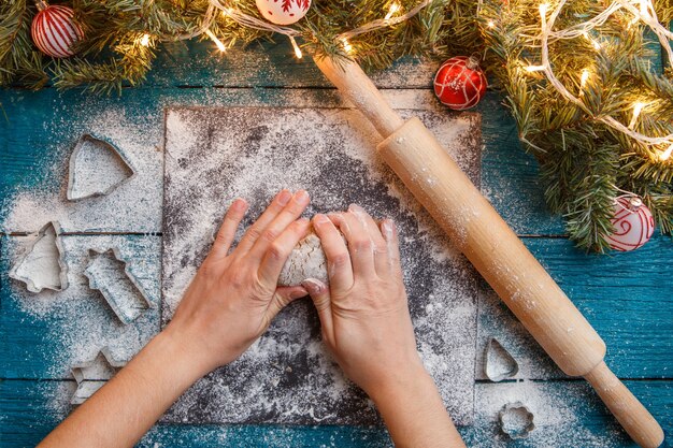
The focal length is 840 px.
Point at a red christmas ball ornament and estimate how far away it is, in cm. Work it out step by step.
Pixel: (460, 83)
Opposite edges: (450, 107), (470, 56)
Span in the image = sqrt((470 - 450)^2 + (107 - 56)^2) = 55 px
Real span: about 5.0 cm
Depth = focal length * real span / span in the image = 840 * 5.0 / 55 = 76.4 cm
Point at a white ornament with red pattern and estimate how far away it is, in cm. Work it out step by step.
Pixel: (630, 225)
Opposite edges: (623, 250), (638, 197)
Span in the image = sqrt((638 - 623)^2 + (250 - 197)^2) = 55 px
Real span: about 4.9 cm
Depth = focal length * real span / span in the image = 840 * 4.9 / 55 = 74.8 cm
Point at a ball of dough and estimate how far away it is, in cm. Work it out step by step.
Pixel: (304, 262)
Opposite edges: (287, 285), (319, 239)
Span in the image = sqrt((319 - 287)^2 + (285 - 239)^2) = 56 px
Real span: about 5.1 cm
Depth = focal length * real span / span in the image = 840 * 5.1 / 56 = 76.5 cm
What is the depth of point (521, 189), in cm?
79.9
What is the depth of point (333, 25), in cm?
73.1
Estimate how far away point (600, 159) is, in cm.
74.2
